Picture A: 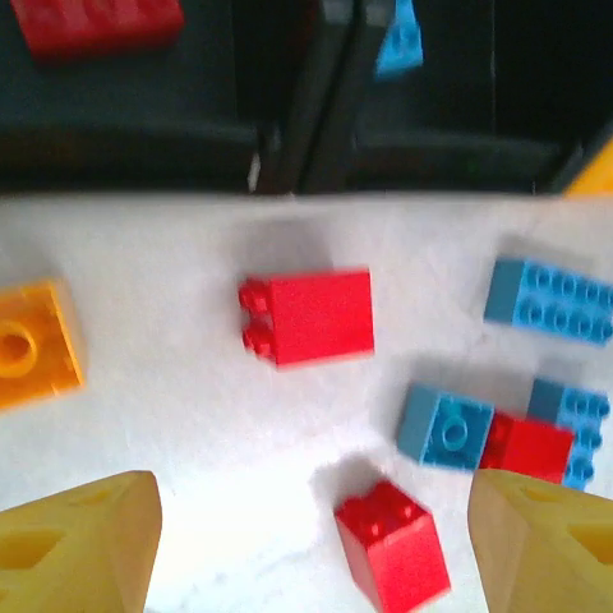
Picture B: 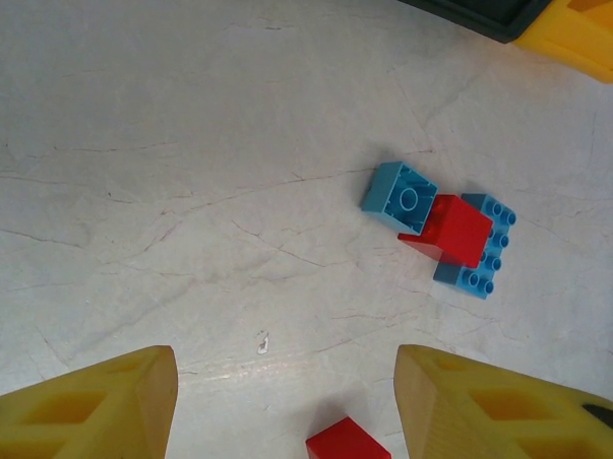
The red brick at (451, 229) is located 0.166 metres from the end effector's fingertips.
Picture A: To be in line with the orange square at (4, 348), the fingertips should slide 0.085 metres to the left.
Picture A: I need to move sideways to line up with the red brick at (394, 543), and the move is 0.033 metres to the right.
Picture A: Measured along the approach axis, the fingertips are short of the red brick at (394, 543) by 0.068 metres.
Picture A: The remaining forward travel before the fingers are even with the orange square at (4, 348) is 0.050 metres.
